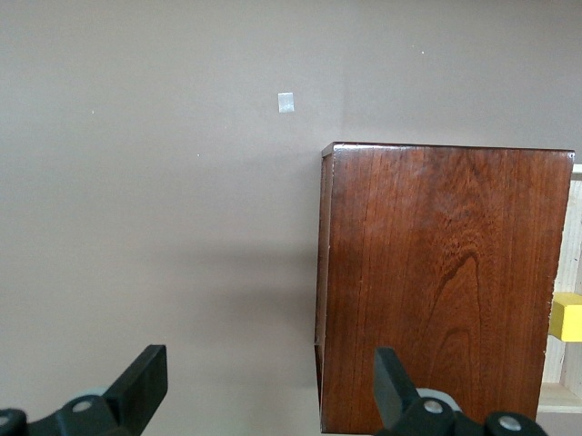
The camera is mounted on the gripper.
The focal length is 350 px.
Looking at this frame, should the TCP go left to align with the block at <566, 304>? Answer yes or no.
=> No
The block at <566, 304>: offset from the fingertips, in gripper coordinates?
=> Right: 35.3 cm, then down: 6.6 cm, then forward: 27.1 cm
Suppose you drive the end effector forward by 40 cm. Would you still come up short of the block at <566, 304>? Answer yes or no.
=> No
